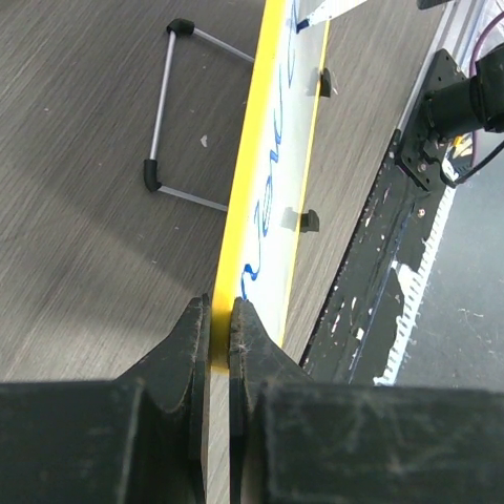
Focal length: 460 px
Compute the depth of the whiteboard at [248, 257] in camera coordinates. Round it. around 14 centimeters
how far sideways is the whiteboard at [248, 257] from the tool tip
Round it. 1 centimeter to the right
